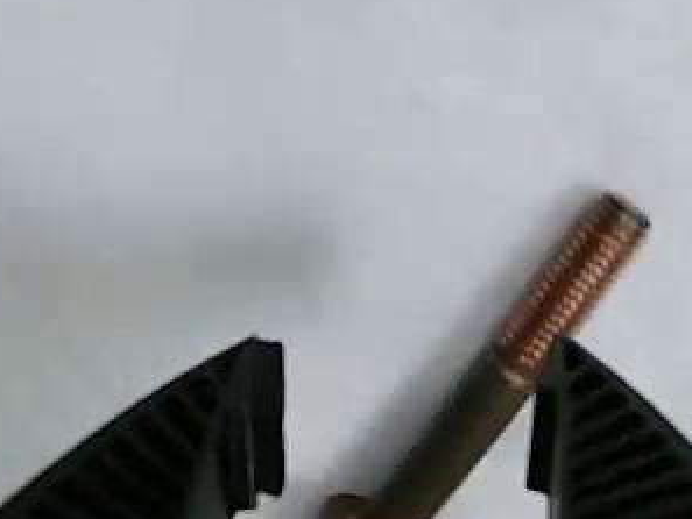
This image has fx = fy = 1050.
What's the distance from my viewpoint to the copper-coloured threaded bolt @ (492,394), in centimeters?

Somewhere near 16.5 centimeters.

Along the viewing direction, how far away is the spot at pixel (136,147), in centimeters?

It's 15.9 centimeters away.

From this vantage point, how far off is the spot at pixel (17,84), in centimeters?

It's about 15.7 centimeters away.

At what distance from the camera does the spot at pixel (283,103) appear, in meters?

Close to 0.155 meters.

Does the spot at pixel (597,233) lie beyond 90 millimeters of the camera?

Yes.

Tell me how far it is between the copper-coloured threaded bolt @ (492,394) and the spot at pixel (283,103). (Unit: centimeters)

Roughly 5.6 centimeters.

